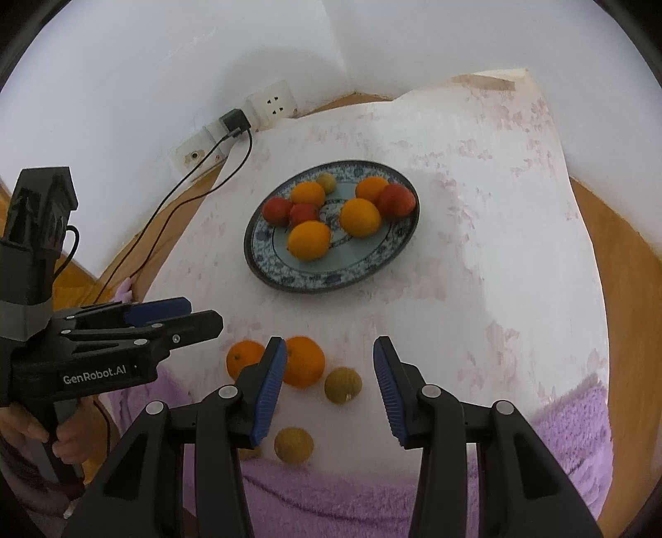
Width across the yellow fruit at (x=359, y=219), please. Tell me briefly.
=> About 3.6cm, judging by the image.
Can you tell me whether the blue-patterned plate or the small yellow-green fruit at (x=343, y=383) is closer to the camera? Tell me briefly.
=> The small yellow-green fruit, I think.
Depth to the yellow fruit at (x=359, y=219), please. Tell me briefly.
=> 20.6cm from the camera.
